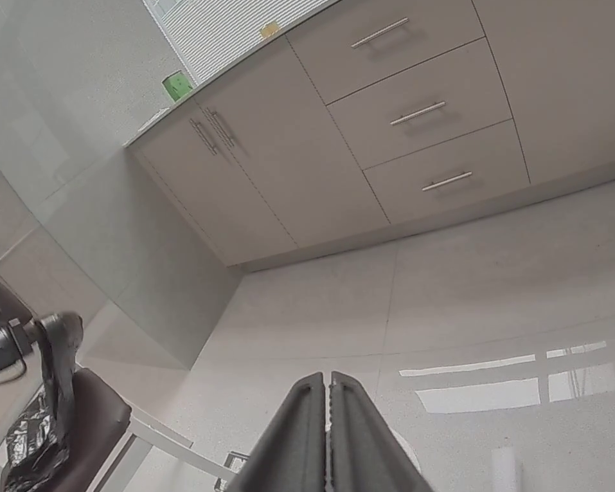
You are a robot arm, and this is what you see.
Please tell me whether the point at (x=506, y=404) or the point at (x=387, y=86) is farther from the camera. Reply in plain English. Between the point at (x=506, y=404) and the point at (x=387, y=86), the more distant from the lens is the point at (x=387, y=86).
Depth-wise, how much farther is the point at (x=338, y=313) than the point at (x=554, y=8)? Reply in plain English. The depth of the point at (x=338, y=313) exceeds that of the point at (x=554, y=8) by 566mm.
Depth reading at the point at (x=103, y=167)? Reply in plain English. The distance between the lens and the point at (x=103, y=167) is 1080mm.
How far does the camera sit from the point at (x=42, y=40)? Reply in plain English. The range from the camera to the point at (x=42, y=40) is 881mm.
